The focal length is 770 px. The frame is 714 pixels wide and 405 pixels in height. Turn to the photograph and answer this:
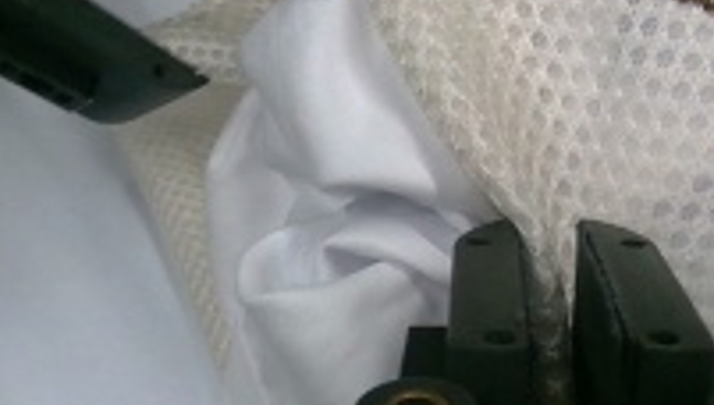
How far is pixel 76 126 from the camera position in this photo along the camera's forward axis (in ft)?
0.784

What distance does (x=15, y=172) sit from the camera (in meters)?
0.233

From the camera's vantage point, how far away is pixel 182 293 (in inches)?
8.28

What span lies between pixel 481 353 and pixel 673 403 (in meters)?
0.019

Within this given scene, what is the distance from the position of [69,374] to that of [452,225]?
0.129 m

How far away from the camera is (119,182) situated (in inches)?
9.03

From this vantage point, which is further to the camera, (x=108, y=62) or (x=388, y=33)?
(x=108, y=62)

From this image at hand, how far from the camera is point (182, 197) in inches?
8.33

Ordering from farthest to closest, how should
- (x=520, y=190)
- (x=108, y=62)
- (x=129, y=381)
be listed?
(x=129, y=381) > (x=108, y=62) > (x=520, y=190)

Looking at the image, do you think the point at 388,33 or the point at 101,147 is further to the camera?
the point at 101,147

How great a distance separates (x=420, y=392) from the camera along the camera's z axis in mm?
70

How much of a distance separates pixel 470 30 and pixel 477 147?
0.022 meters

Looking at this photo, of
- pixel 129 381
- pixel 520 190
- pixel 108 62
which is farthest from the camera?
pixel 129 381

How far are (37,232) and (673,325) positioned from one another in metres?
0.191

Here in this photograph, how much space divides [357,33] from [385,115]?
0.048 ft

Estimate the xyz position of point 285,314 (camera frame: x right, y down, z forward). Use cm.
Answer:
(-1.0, 1.7, 11.6)

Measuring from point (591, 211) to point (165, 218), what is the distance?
13.2 cm

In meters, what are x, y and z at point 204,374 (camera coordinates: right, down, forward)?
(-0.038, 0.044, 0.202)

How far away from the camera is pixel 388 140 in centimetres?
11.7

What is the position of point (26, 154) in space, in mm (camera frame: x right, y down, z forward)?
(-91, -13, 235)

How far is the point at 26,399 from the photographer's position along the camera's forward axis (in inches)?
8.01

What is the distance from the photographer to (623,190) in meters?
0.115

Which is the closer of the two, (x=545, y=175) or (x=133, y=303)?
(x=545, y=175)
